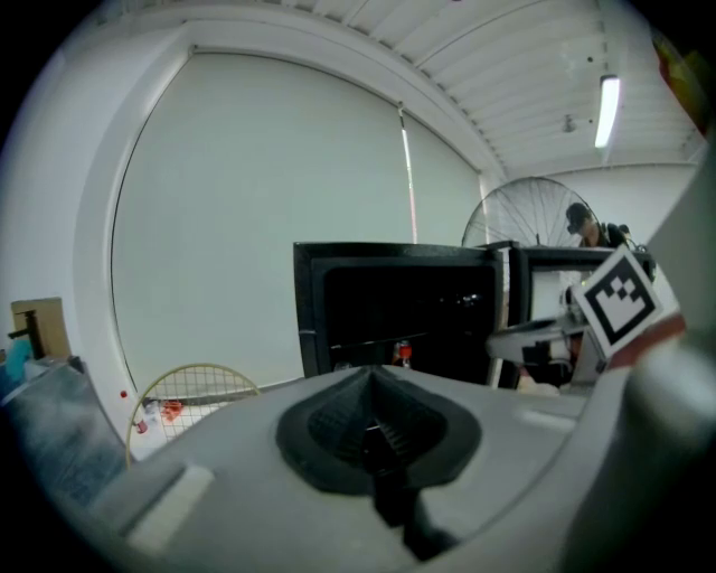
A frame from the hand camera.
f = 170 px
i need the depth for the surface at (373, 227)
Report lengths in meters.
1.040
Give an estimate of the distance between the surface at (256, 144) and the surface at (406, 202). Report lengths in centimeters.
104.0
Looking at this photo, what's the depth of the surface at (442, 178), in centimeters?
145.3
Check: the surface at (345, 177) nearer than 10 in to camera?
nope
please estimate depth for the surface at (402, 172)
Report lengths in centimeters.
116.1
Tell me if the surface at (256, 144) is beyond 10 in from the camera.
yep
